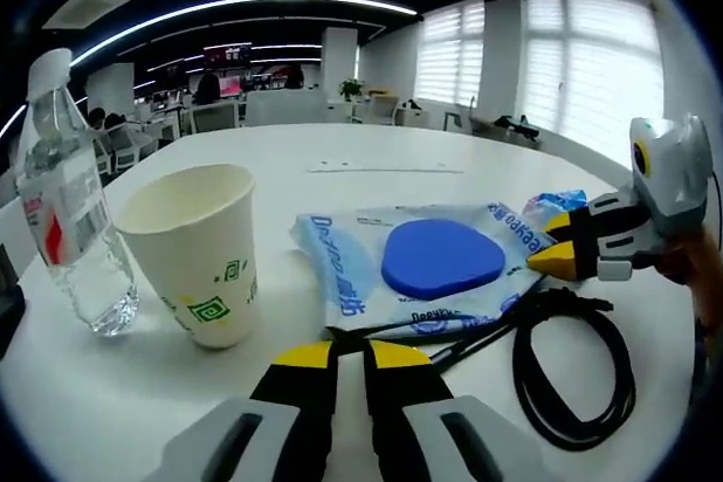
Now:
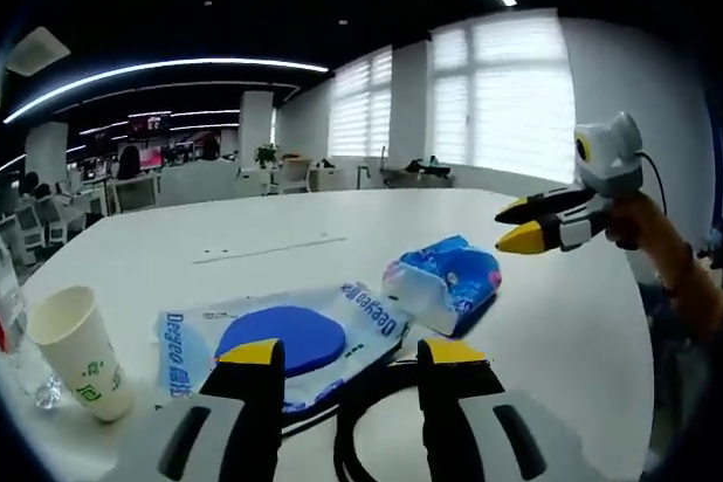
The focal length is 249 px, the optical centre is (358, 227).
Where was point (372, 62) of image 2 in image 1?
[463, 11]
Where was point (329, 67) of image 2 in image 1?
[417, 10]
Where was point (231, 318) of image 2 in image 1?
[387, 226]
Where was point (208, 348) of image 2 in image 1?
[370, 256]
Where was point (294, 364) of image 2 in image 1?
[466, 278]
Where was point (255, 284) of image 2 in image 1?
[391, 198]
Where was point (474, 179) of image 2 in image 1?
[560, 148]
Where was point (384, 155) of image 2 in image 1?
[472, 105]
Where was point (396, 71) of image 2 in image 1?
[488, 24]
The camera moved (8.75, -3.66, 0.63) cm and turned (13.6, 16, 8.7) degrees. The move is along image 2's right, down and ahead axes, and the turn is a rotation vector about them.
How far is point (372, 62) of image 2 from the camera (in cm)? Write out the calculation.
In image 1: (463, 11)
Lens distortion: too large to triangulate
Depth by eye ~ 351.2 cm
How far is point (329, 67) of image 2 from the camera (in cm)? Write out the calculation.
In image 1: (417, 10)
Lens distortion: too large to triangulate
Depth by eye ~ 427.3 cm
